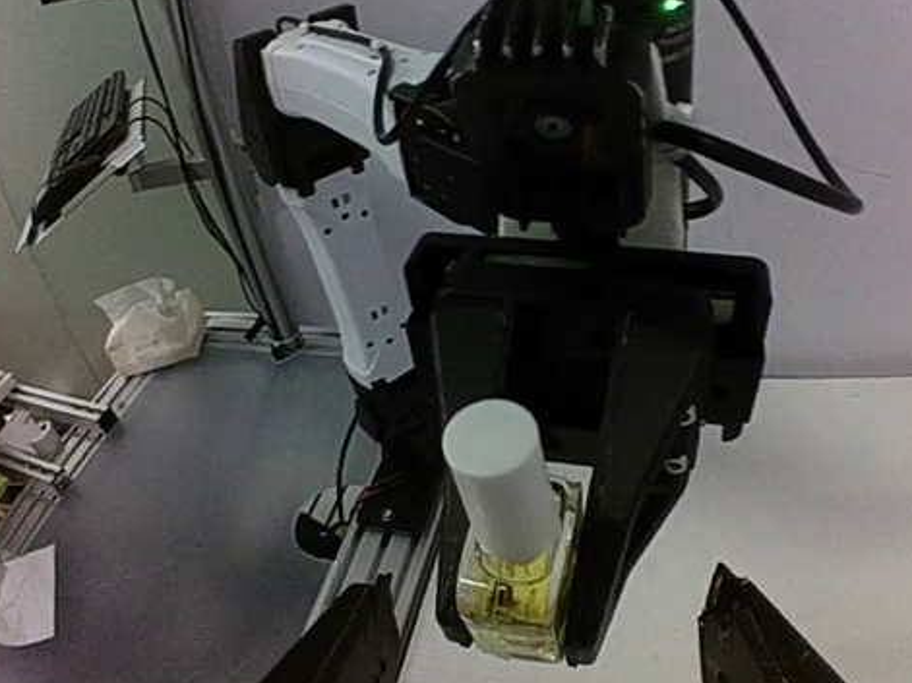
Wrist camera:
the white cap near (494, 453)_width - 1.4 cm
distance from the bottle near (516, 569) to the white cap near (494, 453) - 2.9 cm
